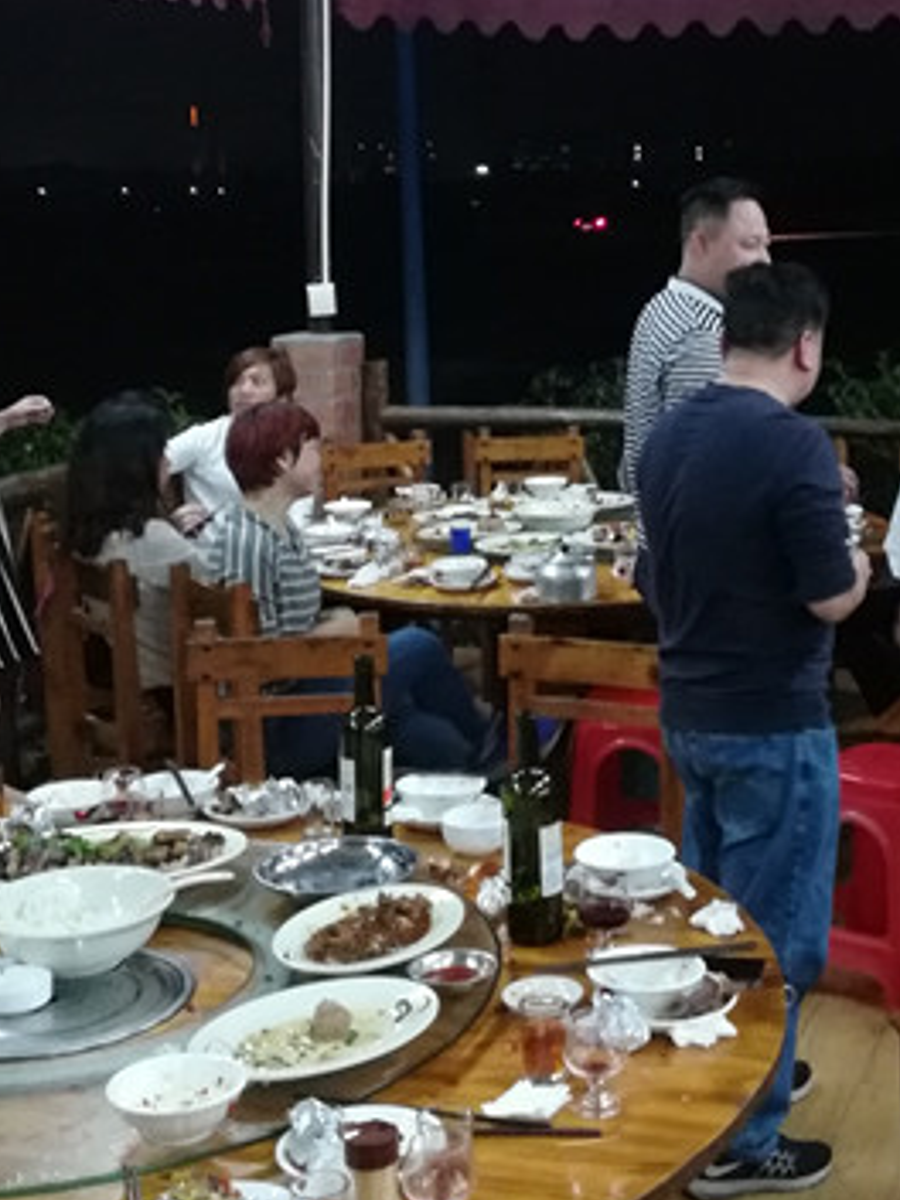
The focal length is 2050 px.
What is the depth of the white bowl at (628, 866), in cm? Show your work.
Edge pixels: (572, 858), (685, 875)
Real size ≈ 16.4 cm
Size in pixels = √((685 - 572)² + (875 - 858)²) = 114 px
Distance from the camera = focal length · real size / size in pixels = 2050 · 16.4 / 114 = 294.9 cm
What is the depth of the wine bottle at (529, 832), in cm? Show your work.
Edge pixels: (527, 718), (537, 947)
Real size ≈ 30.6 cm
Size in pixels = √((537 - 527)² + (947 - 718)²) = 229 px
Distance from the camera = focal length · real size / size in pixels = 2050 · 30.6 / 229 = 273.9 cm
